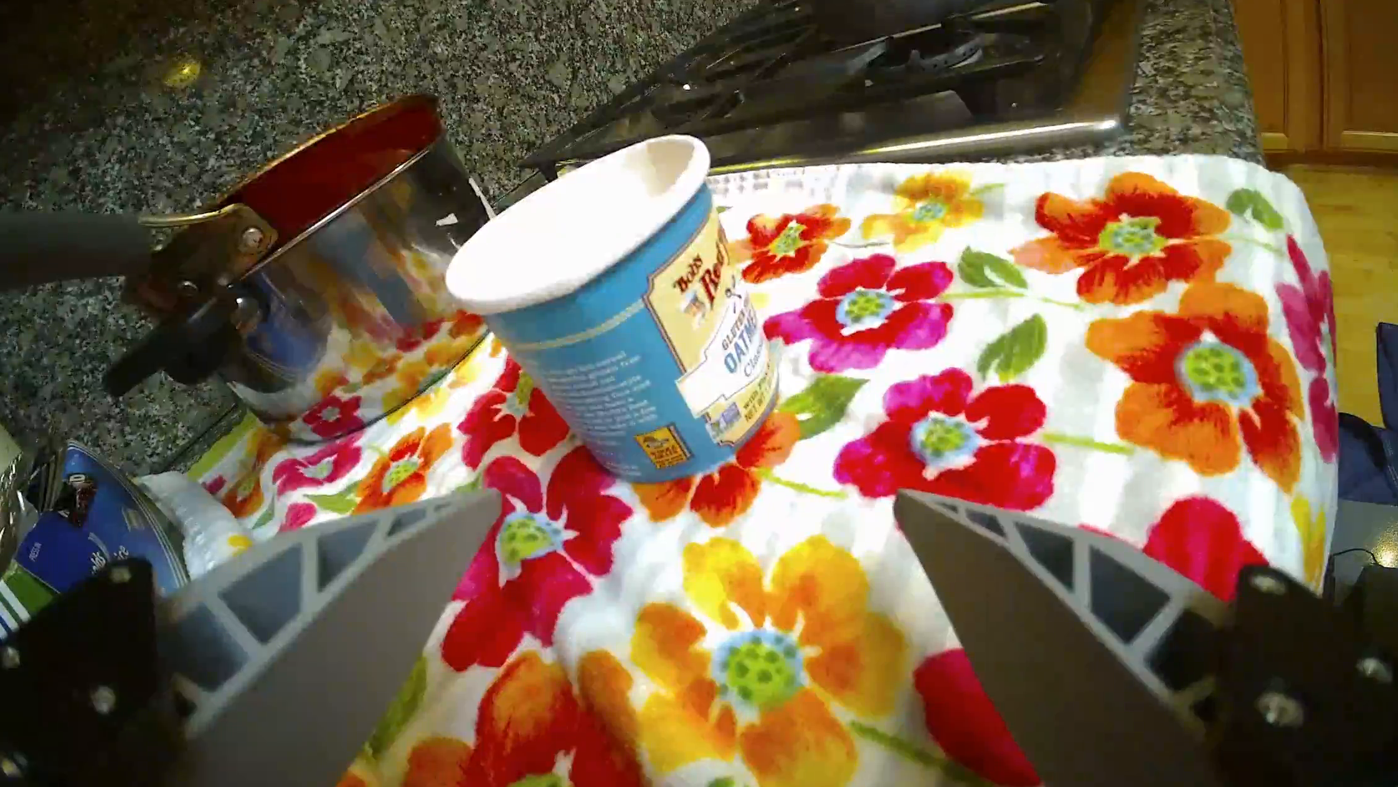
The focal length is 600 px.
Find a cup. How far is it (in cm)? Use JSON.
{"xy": [631, 318], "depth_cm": 15.3}
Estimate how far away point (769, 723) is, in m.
0.118
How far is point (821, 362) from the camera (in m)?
0.206
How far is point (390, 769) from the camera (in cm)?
14.1
